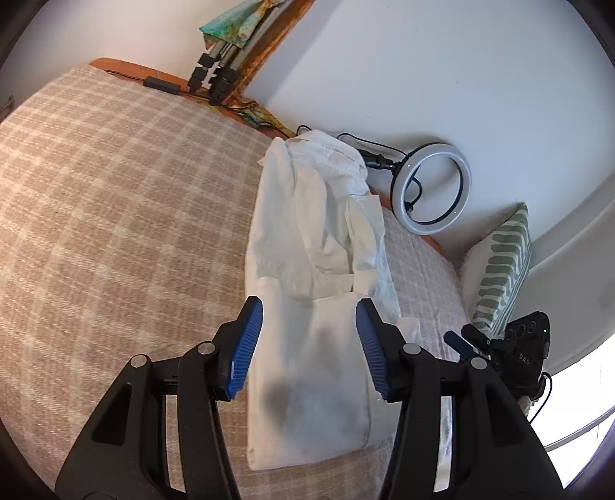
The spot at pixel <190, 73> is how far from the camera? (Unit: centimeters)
29.5 centimeters
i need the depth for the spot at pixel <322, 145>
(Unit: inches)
14.3 inches
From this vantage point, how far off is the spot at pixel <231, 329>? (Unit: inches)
3.3 inches
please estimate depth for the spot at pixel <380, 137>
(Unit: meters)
0.448 meters
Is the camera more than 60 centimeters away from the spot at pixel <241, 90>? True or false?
False
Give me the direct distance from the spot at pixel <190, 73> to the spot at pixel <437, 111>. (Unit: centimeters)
48.5 centimeters
